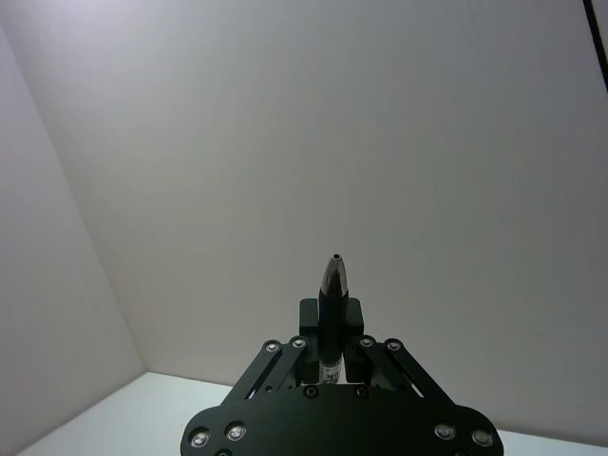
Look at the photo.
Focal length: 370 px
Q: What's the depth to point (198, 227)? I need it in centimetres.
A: 60.6 cm
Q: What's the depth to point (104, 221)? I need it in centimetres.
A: 82.9 cm
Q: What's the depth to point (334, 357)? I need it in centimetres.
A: 15.9 cm
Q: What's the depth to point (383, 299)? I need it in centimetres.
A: 42.7 cm
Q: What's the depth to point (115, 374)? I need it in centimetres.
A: 86.5 cm
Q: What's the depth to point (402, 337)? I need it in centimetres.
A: 42.8 cm
